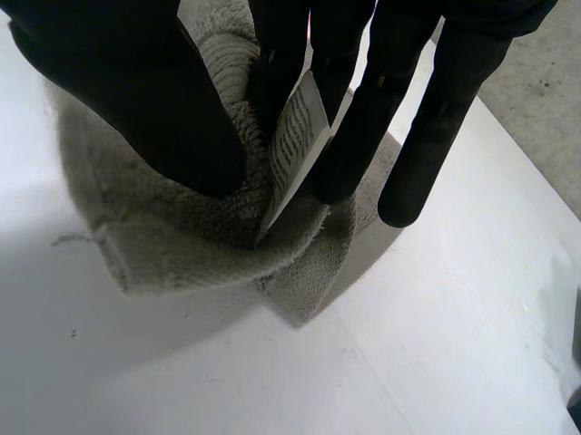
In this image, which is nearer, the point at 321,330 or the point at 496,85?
the point at 321,330

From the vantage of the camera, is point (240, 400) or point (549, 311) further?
point (549, 311)

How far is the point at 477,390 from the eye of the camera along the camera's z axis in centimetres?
19.8

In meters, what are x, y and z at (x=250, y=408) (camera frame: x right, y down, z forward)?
(-0.013, 0.069, 0.126)

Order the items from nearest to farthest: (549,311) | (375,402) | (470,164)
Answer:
(375,402) < (549,311) < (470,164)

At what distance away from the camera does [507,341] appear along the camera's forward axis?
0.24 m

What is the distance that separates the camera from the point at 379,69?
0.12m

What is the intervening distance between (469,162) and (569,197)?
28.3cm

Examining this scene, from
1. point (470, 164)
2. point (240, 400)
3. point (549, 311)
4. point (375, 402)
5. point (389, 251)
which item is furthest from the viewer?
point (470, 164)

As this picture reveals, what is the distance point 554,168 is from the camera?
0.55 metres

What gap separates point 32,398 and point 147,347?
0.03 meters

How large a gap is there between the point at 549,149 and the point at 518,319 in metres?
0.41

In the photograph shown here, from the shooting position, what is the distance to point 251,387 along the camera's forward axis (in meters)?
0.13

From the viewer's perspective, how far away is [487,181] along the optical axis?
1.254 feet

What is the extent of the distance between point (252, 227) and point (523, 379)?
21.3 cm

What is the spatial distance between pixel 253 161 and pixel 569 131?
1.936 ft

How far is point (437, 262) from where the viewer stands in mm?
242

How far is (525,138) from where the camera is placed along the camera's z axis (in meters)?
0.57

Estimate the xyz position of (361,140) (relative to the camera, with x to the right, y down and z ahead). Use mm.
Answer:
(26, -25, 123)

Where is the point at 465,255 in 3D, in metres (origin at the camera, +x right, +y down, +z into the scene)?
(0.135, 0.031, 0.269)

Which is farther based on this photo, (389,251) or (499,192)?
(499,192)

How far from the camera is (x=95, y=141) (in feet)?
0.43

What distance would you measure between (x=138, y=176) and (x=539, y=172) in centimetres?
62.1
